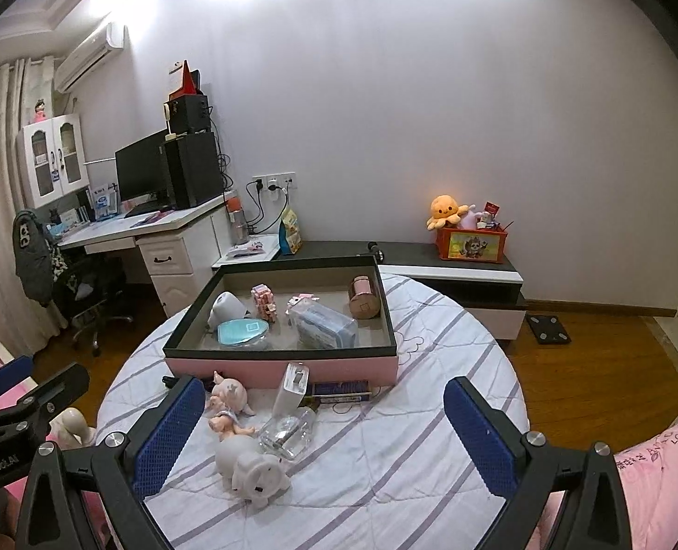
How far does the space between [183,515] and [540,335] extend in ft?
5.606

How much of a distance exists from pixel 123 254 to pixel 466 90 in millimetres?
2592

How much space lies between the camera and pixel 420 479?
0.200 meters

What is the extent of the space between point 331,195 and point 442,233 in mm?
595

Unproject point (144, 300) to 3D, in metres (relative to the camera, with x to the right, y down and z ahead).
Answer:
(-1.544, 0.177, 1.894)

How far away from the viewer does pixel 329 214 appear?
1.508 metres

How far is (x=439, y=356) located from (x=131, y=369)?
1.443ft

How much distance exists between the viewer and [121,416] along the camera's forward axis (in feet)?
0.825

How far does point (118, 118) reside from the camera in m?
1.361

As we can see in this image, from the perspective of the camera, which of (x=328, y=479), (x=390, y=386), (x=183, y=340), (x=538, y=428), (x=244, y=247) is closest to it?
(x=328, y=479)

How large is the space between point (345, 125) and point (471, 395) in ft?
4.689

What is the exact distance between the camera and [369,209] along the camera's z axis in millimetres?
1464

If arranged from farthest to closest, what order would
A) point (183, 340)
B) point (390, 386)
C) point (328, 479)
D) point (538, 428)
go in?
point (538, 428) > point (183, 340) > point (390, 386) > point (328, 479)

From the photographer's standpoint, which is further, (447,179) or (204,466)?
(447,179)

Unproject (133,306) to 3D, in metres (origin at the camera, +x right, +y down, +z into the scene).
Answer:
(-1.613, 0.217, 1.833)

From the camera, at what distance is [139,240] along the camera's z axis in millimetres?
1116

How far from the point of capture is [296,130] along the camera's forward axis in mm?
1326

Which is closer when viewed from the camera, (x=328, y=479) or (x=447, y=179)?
(x=328, y=479)

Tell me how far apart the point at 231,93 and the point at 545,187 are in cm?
176.2

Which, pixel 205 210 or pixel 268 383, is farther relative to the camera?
pixel 205 210

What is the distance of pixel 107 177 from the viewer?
5.242ft

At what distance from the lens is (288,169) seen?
1428 millimetres

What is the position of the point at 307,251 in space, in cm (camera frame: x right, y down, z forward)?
(-16.2, -12.0, 145.8)
